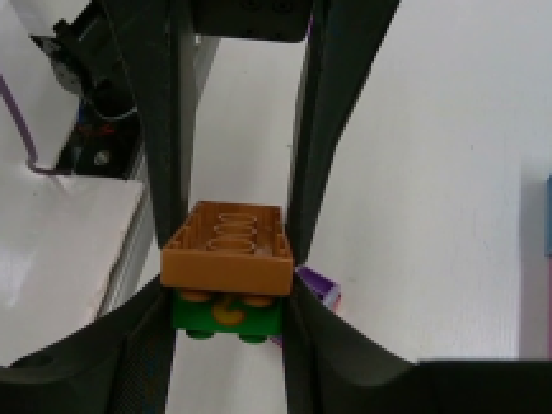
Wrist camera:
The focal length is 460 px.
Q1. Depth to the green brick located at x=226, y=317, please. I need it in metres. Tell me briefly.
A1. Somewhere near 0.120 m.

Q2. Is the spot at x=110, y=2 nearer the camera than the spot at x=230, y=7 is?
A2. Yes.

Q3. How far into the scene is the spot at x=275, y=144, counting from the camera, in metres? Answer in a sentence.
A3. I'd estimate 0.491 m.

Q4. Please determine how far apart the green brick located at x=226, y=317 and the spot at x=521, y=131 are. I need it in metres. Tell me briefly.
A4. Close to 0.416 m.

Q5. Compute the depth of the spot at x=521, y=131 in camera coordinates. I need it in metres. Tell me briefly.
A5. Around 0.443 m.

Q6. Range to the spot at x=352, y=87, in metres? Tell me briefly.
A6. About 0.113 m.

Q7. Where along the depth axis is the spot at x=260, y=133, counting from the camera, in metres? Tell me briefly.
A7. Around 0.502 m.

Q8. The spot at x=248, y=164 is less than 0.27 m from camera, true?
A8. No.

